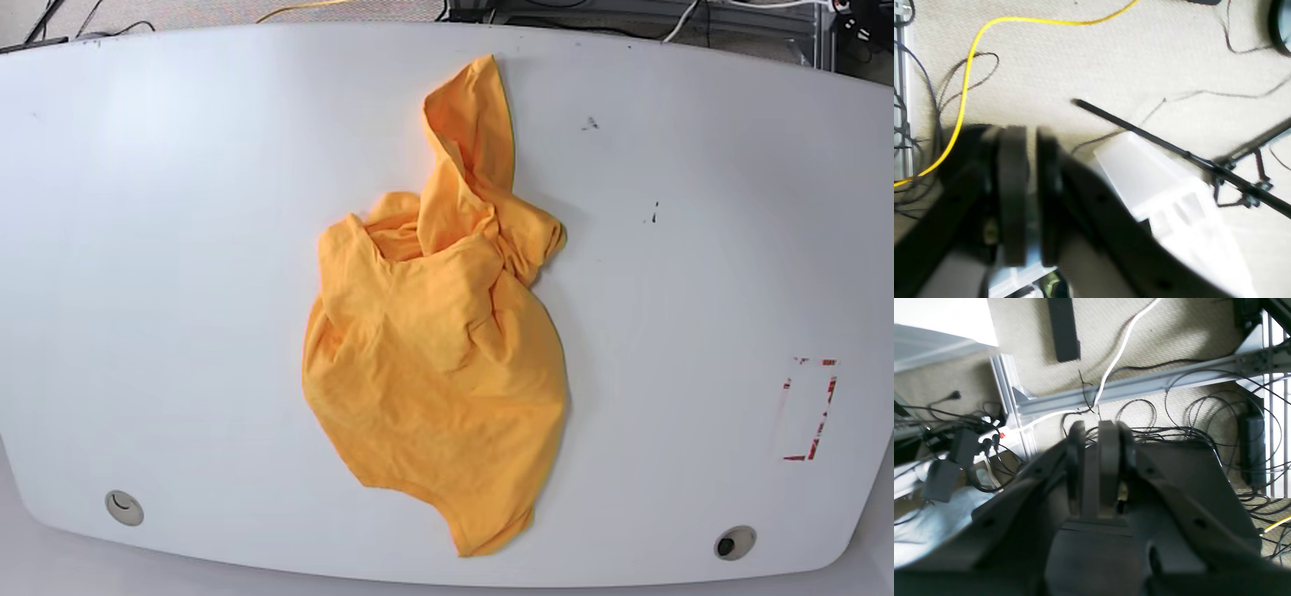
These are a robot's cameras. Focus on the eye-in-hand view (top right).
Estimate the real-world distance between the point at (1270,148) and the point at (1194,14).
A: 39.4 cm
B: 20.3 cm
A
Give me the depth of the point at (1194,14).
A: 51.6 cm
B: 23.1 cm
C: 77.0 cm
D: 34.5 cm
C
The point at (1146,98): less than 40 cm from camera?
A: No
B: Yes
A
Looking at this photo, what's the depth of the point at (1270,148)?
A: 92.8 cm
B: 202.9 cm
A
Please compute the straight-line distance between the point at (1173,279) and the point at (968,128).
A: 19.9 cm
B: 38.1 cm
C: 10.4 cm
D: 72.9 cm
D
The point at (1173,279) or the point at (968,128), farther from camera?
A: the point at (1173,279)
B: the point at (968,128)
B
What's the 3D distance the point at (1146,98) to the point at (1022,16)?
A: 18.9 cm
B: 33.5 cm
B
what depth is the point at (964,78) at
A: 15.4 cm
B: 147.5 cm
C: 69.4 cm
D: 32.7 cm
C
